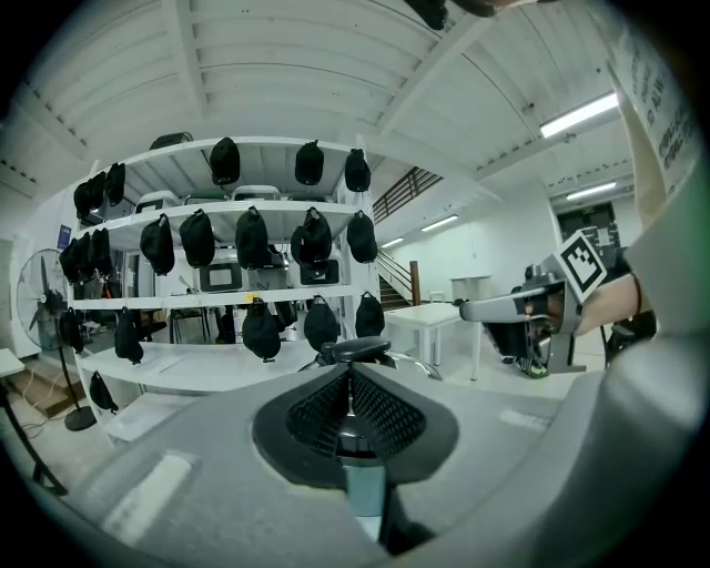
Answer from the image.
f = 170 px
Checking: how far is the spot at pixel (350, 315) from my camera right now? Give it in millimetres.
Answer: about 1290 mm
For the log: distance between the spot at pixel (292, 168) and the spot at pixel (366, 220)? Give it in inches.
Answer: about 27.4 in
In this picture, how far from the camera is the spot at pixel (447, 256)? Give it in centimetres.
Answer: about 421.2 cm
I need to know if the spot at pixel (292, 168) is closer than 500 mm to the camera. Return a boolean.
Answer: false
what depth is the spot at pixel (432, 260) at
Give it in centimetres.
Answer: about 462.9 cm
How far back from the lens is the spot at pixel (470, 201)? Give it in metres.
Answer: about 3.417 m
